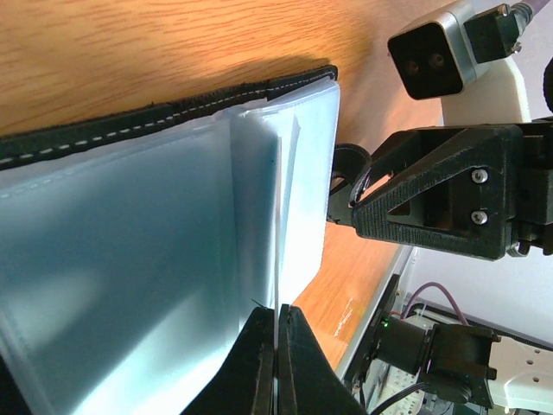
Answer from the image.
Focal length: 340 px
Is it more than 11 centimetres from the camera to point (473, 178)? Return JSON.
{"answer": true}
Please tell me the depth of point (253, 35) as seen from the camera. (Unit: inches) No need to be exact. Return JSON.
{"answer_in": 4}
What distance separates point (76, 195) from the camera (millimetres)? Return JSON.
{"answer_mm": 68}
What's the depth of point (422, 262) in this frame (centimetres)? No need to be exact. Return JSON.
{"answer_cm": 76}
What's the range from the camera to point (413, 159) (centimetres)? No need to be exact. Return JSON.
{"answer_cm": 21}
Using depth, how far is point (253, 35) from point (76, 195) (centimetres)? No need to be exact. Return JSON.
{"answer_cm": 7}
